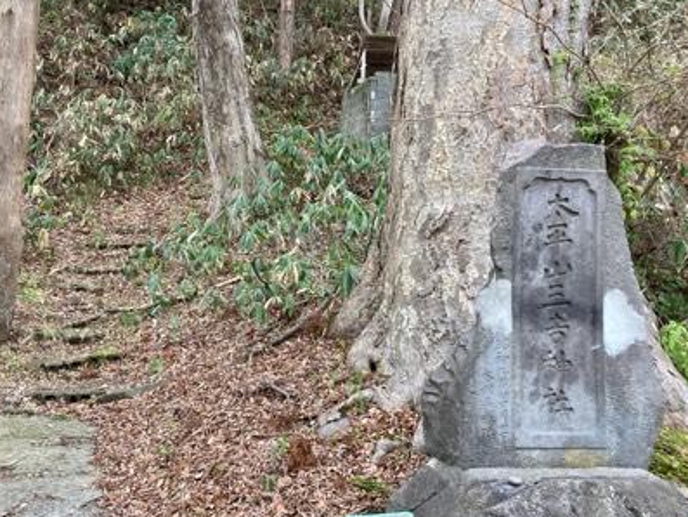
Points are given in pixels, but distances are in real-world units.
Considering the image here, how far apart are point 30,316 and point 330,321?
14.4ft

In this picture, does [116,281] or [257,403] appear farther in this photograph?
[116,281]

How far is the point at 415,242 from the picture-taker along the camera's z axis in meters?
5.11

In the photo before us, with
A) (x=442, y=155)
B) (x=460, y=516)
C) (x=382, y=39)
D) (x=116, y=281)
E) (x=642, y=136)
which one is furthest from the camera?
(x=382, y=39)

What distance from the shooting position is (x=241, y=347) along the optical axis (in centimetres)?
702

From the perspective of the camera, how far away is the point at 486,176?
4.97 meters

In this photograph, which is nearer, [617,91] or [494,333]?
[494,333]

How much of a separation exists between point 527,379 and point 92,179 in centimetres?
1109

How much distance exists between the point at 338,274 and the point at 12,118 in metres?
4.08

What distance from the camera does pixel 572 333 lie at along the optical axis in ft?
10.9

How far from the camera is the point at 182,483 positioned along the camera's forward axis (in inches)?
190

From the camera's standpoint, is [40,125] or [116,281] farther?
[40,125]

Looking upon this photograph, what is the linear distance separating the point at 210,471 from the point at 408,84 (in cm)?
262

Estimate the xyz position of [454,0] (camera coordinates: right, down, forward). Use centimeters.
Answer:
(66, -154, 509)

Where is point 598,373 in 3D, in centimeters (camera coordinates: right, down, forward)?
(97, 44, 334)

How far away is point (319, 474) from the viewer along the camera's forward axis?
4.42 m

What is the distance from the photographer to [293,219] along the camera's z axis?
9.35m

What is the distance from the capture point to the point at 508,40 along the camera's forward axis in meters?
5.02

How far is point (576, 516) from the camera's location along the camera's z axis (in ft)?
10.2

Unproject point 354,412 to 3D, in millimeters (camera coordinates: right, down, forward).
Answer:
(56, 878, 4919)

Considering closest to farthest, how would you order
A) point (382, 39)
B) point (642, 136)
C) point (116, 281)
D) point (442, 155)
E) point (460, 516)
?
point (460, 516) → point (442, 155) → point (642, 136) → point (116, 281) → point (382, 39)

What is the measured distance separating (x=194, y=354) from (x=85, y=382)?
3.65 ft

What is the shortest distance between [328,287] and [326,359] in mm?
1508
